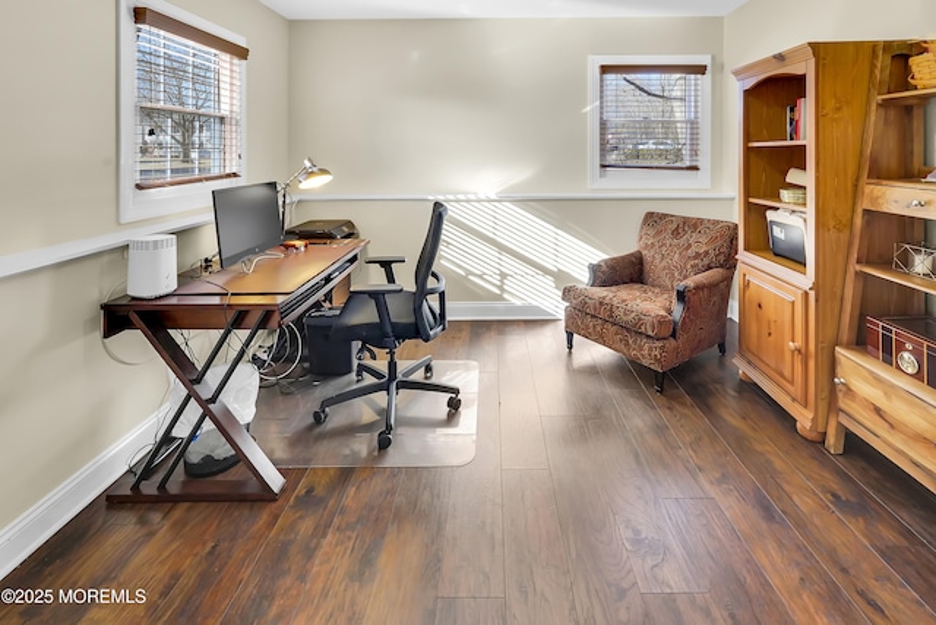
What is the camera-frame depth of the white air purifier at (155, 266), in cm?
234.0
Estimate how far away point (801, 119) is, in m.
2.943
